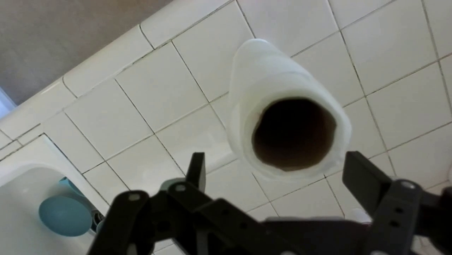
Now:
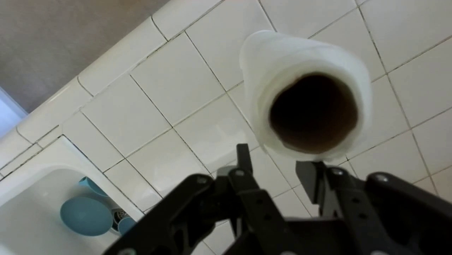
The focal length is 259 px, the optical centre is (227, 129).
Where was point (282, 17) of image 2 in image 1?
[266, 35]
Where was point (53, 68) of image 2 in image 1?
[48, 63]
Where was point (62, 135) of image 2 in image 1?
[43, 134]
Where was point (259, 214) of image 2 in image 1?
on the gripper
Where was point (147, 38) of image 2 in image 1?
[134, 45]
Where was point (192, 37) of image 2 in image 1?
[178, 47]
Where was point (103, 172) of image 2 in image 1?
[83, 173]
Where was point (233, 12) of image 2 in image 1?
[219, 26]
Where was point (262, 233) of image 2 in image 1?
on the gripper
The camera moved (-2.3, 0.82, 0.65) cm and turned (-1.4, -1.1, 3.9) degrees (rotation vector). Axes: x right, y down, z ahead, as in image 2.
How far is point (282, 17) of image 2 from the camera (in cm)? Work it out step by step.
Same point in image 1: (266, 35)
Lens distortion: small
With the camera's turn undone = (266, 35) rotated by (1.4, 1.1, -3.9) degrees = (265, 25)
Disparity in x = 265 - 282 = -17 px
Pixels from centre = 265 - 227 = 38 px
Depth = (focal length * move right - pixels from centre * move ahead) / disparity = (259 * (-2.3) - 38 * 0.65) / (-17) = (-595.7 - 24.7) / (-17) = -620.4 / (-17) = 36.5 cm
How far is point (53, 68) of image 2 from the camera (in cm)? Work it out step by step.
Same point in image 1: (48, 63)
Lens distortion: small
With the camera's turn undone = (48, 63) rotated by (1.4, 1.1, -3.9) degrees = (50, 69)
Disparity in x = 50 - 53 = -3 px, too small to triangulate
Depth ≈ 135.6 cm
